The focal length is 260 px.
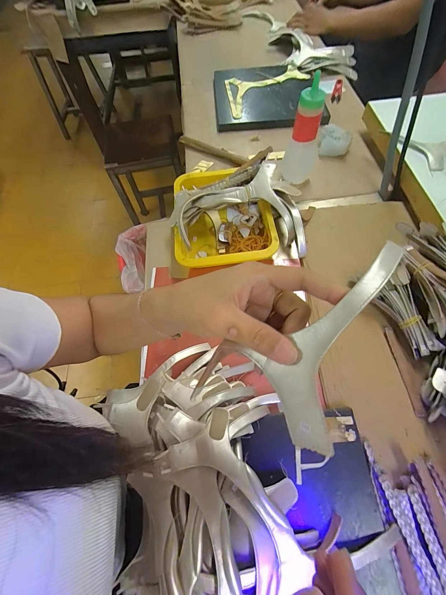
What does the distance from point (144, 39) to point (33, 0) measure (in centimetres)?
42.1

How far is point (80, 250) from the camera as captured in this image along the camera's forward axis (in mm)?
1539

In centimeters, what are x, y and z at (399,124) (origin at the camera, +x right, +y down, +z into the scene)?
(34.5, -33.8, 51.3)

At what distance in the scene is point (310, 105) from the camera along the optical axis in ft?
1.58

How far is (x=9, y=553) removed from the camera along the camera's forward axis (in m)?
0.16

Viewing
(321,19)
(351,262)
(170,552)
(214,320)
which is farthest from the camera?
(321,19)

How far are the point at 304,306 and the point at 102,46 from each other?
5.480ft

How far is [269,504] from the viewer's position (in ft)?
0.94

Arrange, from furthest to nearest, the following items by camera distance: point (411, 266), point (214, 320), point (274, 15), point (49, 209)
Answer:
point (49, 209), point (274, 15), point (411, 266), point (214, 320)

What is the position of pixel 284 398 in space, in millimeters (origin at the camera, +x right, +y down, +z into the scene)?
(43, 70, 182)

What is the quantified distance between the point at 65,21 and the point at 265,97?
3.599 ft

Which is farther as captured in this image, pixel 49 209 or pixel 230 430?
pixel 49 209

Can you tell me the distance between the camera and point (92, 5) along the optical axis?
1.05 metres

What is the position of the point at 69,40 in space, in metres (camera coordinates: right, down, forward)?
(-0.689, -1.156, 1.182)

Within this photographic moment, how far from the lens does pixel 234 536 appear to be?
0.29m

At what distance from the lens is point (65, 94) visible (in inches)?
74.35

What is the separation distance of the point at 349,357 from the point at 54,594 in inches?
16.99

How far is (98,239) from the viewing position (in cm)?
154.4

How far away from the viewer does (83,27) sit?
114.8cm

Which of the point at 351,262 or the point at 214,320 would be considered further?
the point at 351,262

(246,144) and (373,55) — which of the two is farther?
(373,55)

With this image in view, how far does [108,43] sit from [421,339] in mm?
1709

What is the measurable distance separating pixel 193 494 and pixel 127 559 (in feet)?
0.45
